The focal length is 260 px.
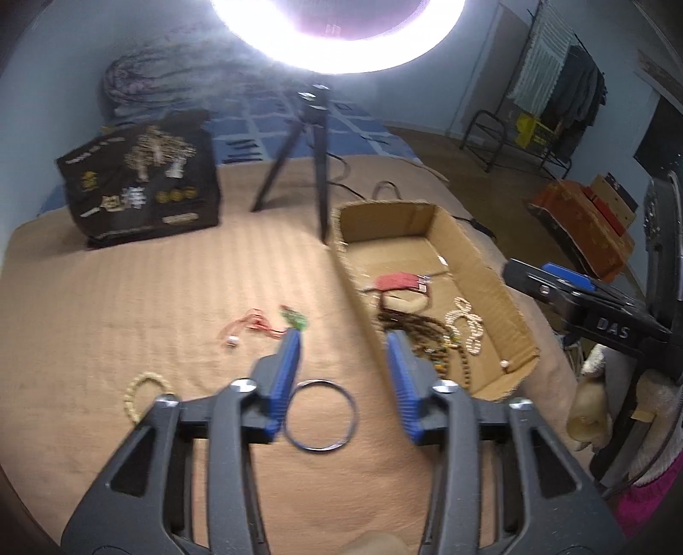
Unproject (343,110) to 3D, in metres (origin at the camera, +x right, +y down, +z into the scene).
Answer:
(0.004, -0.552, 0.799)

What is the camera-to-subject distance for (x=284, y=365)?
0.289 ft

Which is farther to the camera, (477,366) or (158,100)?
(158,100)

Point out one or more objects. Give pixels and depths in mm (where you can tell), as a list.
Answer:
- cardboard box (427, 222): 376 mm
- cream bead bracelet (142, 392)
- red cord (295, 320)
- thin metal bangle (320, 416)

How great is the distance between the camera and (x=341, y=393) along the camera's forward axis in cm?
23.1

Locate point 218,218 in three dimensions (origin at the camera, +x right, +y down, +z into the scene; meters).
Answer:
(-0.170, -0.069, 0.329)

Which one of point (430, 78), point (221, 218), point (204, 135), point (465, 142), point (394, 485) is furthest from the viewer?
point (465, 142)

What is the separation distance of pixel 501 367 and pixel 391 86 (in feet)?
5.819

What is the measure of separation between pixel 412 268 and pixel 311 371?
0.189 m

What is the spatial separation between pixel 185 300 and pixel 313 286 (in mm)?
152

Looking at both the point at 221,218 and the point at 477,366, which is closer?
the point at 477,366

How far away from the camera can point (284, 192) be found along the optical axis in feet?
1.338

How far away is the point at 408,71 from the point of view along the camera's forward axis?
53.08 inches

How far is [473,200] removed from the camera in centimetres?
122.8

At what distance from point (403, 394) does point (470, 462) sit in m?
0.036

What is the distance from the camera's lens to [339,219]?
0.318 m

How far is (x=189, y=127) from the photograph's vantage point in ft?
0.777

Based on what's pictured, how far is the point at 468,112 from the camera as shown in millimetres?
1702
